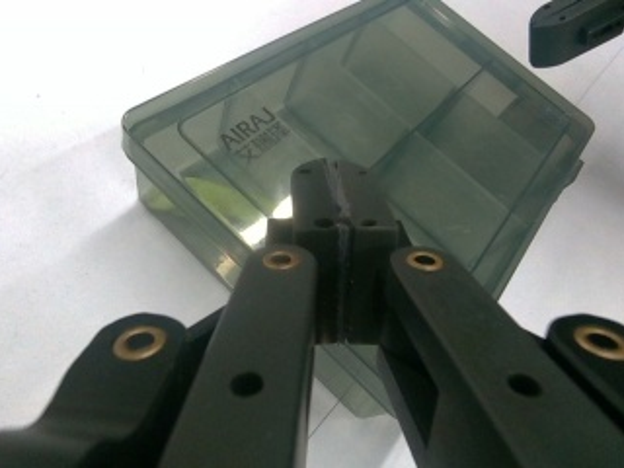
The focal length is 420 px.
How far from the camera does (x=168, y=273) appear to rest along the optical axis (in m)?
0.163

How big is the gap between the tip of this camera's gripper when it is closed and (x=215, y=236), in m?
0.047

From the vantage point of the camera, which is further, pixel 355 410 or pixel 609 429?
pixel 355 410

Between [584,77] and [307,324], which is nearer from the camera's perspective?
[307,324]

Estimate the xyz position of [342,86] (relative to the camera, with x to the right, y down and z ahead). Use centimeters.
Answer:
(1.6, -7.9, 22.8)

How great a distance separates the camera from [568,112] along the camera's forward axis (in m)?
0.231

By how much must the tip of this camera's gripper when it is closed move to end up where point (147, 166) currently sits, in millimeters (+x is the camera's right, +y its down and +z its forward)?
(-58, -18, 34)

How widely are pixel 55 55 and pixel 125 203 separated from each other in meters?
0.089

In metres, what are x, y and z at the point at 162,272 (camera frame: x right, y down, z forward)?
(-0.058, 0.015, 0.163)

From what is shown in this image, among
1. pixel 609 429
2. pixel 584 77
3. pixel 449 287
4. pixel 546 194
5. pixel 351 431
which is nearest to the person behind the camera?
pixel 609 429

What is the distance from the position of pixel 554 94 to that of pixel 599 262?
10.0 cm

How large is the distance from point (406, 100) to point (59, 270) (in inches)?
7.47

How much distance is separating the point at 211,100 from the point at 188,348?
0.412ft

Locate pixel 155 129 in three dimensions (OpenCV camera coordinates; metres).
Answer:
(-0.056, -0.037, 0.148)

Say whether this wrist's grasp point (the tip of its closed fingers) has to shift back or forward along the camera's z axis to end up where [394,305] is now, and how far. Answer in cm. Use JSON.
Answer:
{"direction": "back", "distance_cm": 2.9}

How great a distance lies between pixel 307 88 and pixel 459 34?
9.8 cm

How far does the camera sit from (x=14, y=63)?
0.612ft

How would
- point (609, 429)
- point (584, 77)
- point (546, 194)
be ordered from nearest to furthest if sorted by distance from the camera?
point (609, 429) < point (546, 194) < point (584, 77)

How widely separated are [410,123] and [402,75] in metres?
0.031

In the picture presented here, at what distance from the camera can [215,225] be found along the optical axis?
0.136 meters

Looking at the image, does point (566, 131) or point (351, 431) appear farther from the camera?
point (566, 131)

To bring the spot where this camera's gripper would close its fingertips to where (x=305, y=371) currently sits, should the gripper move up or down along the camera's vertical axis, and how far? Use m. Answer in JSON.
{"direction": "down", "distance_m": 0.023}

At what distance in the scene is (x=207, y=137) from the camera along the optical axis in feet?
0.594

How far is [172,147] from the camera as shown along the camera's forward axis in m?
0.152

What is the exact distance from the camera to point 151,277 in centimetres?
16.0

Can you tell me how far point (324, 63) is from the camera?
8.90 inches

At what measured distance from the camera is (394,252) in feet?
0.273
